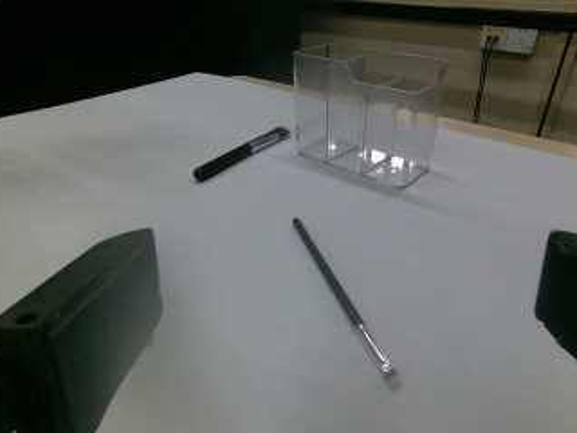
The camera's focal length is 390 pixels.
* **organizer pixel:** (366,112)
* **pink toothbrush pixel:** No pink toothbrush in view
